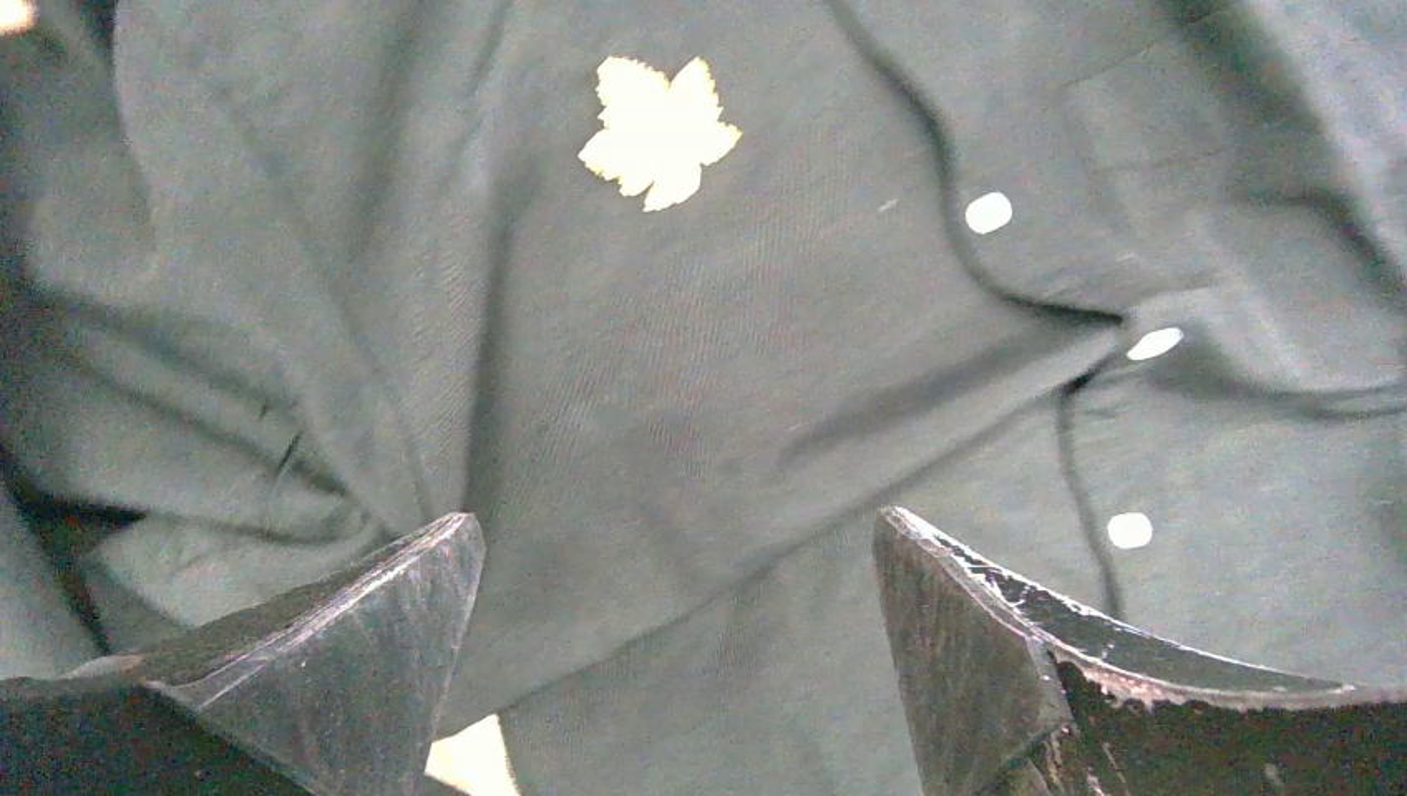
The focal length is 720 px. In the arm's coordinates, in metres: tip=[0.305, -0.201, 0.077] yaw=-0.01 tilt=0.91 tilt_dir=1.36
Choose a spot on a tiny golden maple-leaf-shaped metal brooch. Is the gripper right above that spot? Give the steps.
Tiny golden maple-leaf-shaped metal brooch: pixel (661, 140)
Where the gripper would land: (643, 507)
Error right in the picture ≈ 0.006 m
Error up in the picture ≈ 0.104 m
Picture right, in the arm's axes = (cos(yaw), sin(yaw)) = (cos(-0.01), sin(-0.01)) = (1.000, -0.010)
Picture up, in the arm's axes = (-sin(yaw), cos(yaw)) = (0.010, 1.000)
Move = error right * picture right + error up * picture up = 0.006 * (1.000, -0.010) + 0.104 * (0.010, 1.000) = (0.007, 0.104) m
Goal = tip + move = (0.305, -0.201) + (0.007, 0.104) = (0.312, -0.097) m
Distance to move = sqrt(0.007^2 + 0.104^2) = 0.104 m
Lined up (within 0.02 m)? 0.104 >= 0.02, so no
